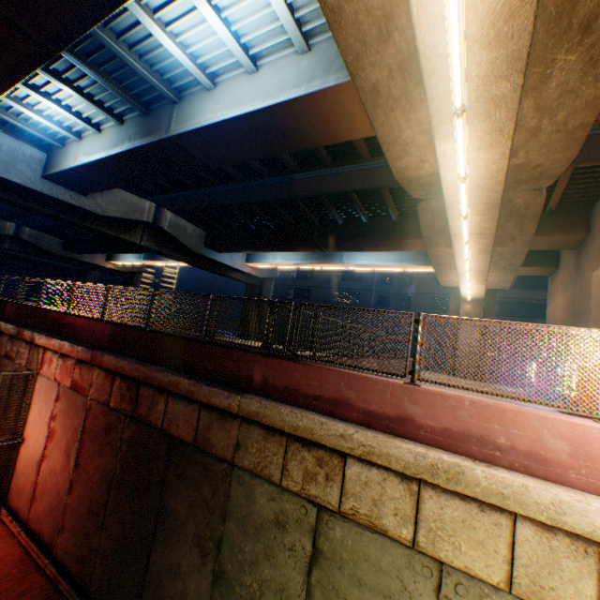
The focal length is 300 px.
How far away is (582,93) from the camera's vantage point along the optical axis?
225 inches

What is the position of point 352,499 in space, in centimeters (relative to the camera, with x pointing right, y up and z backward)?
(89, -335, -504)

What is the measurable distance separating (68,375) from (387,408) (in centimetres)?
1061

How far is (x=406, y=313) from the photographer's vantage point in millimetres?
5402

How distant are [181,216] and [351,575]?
23.7 m

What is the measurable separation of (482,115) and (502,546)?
7.14m

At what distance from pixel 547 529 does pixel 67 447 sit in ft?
39.7

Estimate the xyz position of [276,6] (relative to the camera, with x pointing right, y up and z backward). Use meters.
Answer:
(-0.55, 6.80, -6.95)

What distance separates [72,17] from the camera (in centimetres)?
665

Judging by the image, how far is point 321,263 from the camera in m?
25.8

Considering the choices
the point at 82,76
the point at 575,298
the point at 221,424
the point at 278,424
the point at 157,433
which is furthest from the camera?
the point at 575,298

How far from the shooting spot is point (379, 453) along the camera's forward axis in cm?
480

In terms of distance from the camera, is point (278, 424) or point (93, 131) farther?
point (93, 131)

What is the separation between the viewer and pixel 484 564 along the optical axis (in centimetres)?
407

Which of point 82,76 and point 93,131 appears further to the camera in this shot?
point 93,131

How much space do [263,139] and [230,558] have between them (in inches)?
441

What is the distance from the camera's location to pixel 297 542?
543cm

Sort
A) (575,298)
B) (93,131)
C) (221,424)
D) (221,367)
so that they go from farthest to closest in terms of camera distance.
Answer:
(575,298) > (93,131) > (221,367) > (221,424)

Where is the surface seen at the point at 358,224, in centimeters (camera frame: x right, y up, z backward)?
(366, 471, -1872)

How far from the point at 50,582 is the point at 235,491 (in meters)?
7.07

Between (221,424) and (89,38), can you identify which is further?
(89,38)

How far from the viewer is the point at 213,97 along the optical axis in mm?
9727

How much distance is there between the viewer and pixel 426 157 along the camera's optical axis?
830 cm
